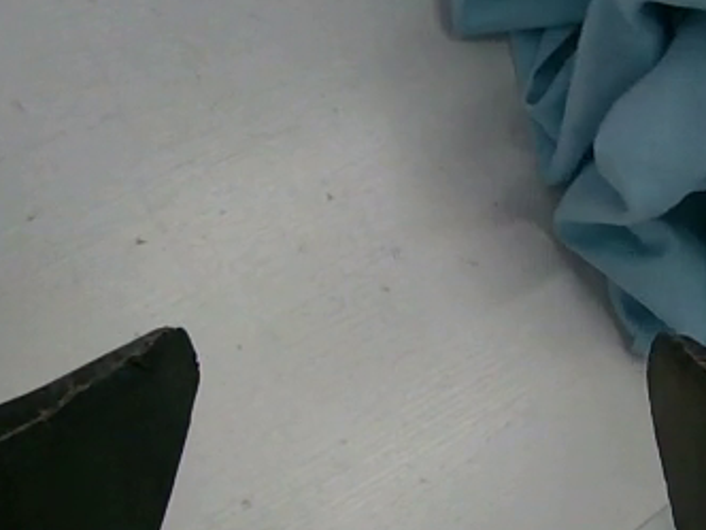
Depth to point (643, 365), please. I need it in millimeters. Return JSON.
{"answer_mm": 472}
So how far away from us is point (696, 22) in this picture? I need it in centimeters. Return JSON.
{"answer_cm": 33.6}
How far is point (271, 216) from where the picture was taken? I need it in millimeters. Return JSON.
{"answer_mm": 423}
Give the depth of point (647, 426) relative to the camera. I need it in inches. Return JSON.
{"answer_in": 18.4}
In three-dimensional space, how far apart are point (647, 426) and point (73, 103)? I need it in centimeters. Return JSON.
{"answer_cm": 35.0}
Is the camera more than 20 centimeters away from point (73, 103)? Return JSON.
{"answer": true}
